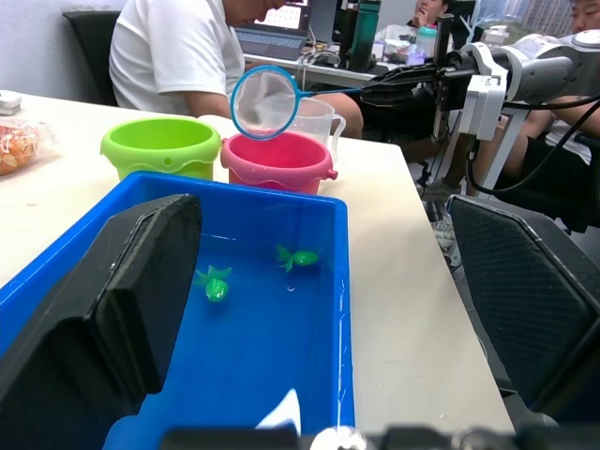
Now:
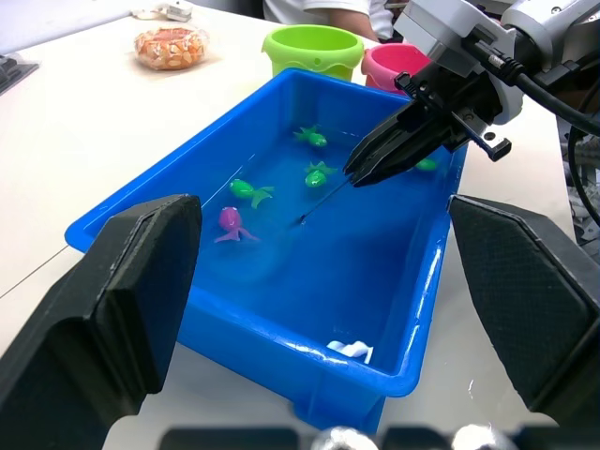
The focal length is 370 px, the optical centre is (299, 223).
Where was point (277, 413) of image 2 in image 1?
out of view
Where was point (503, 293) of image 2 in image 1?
on the gripper
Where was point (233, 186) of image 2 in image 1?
hidden
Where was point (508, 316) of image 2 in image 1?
on the gripper
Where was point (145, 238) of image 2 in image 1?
on the gripper
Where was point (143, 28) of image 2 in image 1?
out of view
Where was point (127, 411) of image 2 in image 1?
on the gripper
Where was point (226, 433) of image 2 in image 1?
on the gripper
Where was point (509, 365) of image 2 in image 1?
on the gripper
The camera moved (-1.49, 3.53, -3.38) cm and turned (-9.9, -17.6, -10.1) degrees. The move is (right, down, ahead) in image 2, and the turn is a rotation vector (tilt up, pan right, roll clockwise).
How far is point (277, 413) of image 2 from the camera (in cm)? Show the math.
Match in image 1: out of view, so can't triangulate
Estimated depth ≈ 19.2 cm
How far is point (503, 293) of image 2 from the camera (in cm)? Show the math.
Match in image 1: it moves with the camera, so can't triangulate
Estimated depth ≈ 7.3 cm
